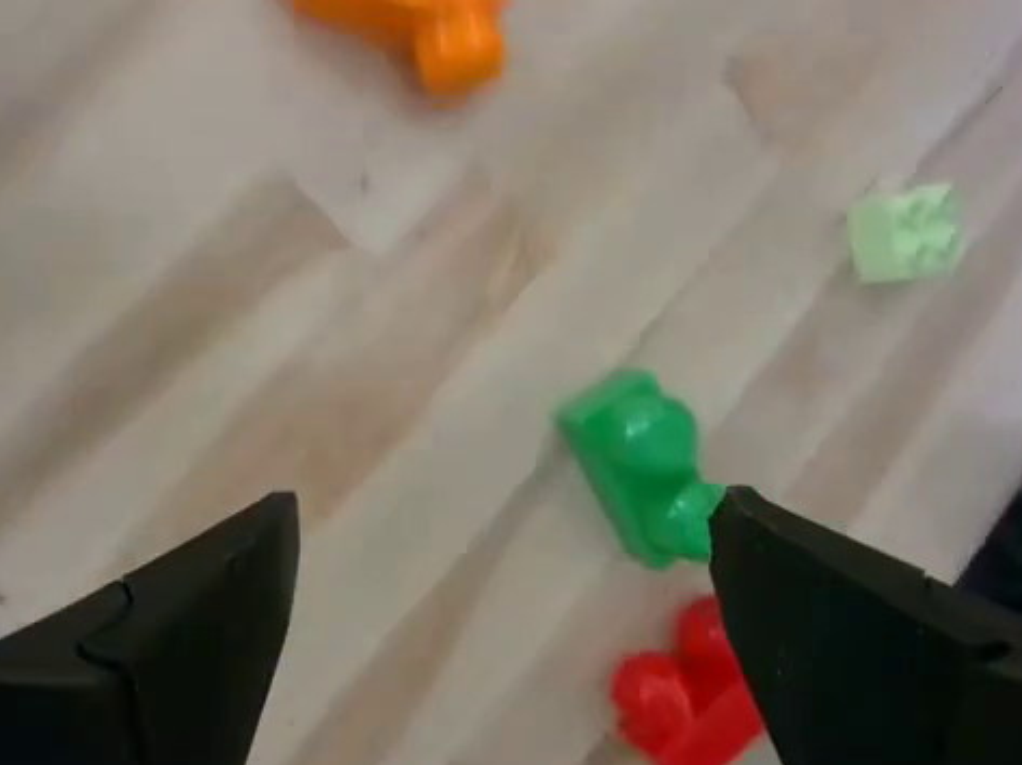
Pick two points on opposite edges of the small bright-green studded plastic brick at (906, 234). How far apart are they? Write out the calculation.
True size ~ 3.1 cm
Opposite edges: (900, 194), (914, 278)
Size in pixels = sqrt((914 - 900)**2 + (278 - 194)**2) = 85 px
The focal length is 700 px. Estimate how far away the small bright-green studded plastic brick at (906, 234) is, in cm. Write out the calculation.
Distance from the camera = focal length * true size / size in pixels = 700 * 3.1 / 85 = 25.5 cm
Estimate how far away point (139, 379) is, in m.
0.208
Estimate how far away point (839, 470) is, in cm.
28.1
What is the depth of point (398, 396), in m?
0.230
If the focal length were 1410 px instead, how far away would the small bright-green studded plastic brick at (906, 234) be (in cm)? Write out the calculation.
Distance from the camera = focal length * true size / size in pixels = 1410 * 3.1 / 85 = 51.4 cm
